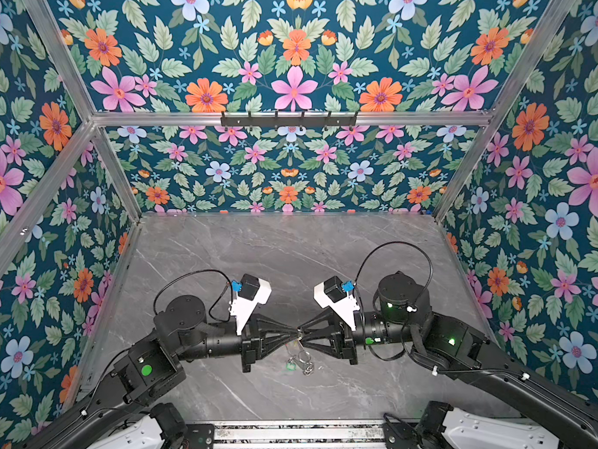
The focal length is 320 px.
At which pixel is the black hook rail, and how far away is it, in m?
(275, 120), 0.936 m
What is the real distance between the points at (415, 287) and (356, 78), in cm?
65.1
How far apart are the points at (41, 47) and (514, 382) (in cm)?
117.0
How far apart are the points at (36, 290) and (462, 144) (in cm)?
129.6
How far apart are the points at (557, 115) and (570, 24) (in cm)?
20.3
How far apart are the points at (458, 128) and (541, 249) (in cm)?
43.1
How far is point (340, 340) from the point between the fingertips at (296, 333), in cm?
7.6
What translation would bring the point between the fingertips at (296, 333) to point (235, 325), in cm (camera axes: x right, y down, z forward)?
-10.3, -2.3, -3.5
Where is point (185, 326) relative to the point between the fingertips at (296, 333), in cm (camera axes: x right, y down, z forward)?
-16.4, -4.1, -11.2
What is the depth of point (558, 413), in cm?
41.8
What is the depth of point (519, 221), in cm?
88.4
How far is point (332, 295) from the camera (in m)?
0.51
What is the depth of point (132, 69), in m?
0.85
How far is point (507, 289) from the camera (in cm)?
93.0
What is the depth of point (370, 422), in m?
0.79
